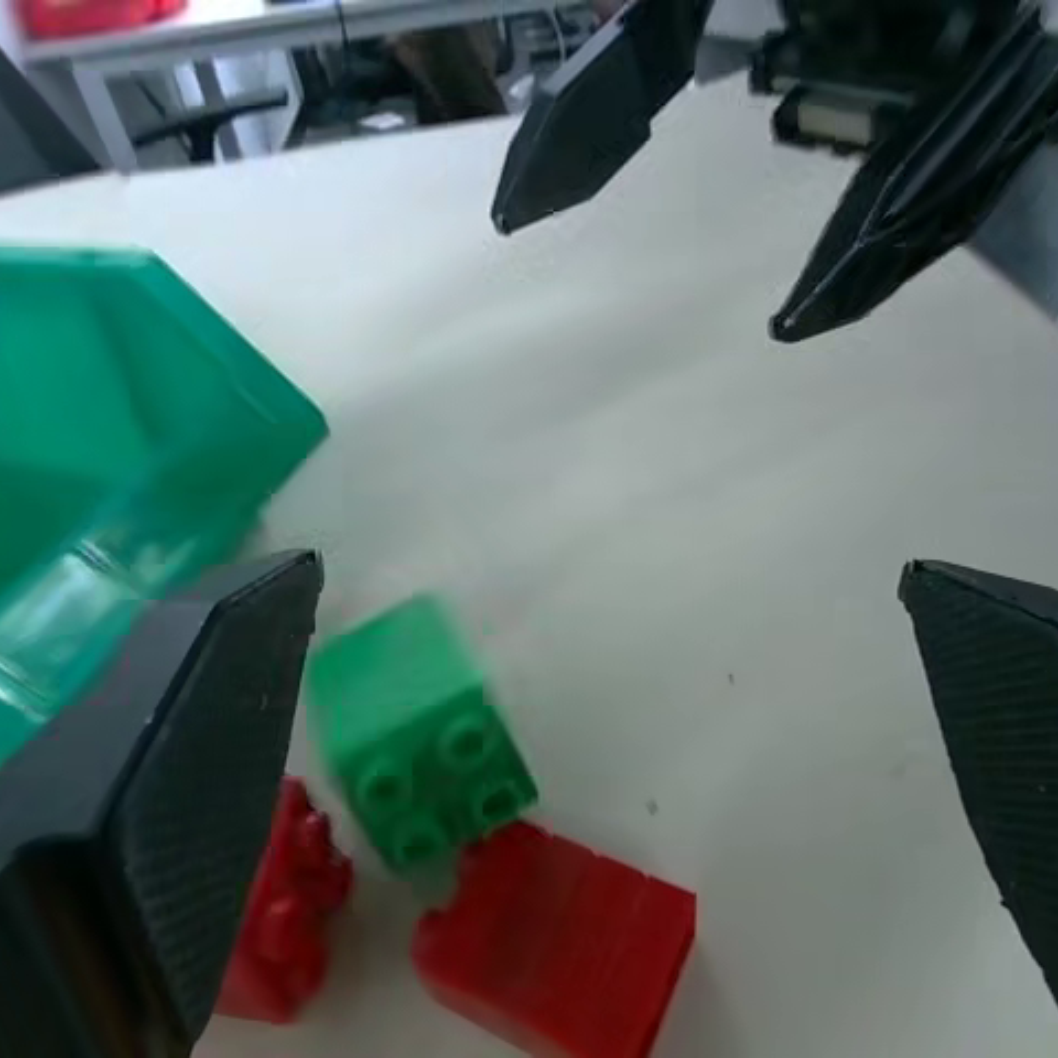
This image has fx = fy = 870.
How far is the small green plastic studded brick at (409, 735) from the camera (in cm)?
14.7
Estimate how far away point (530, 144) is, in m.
0.20
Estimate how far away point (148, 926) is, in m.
0.06
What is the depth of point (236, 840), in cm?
7.4
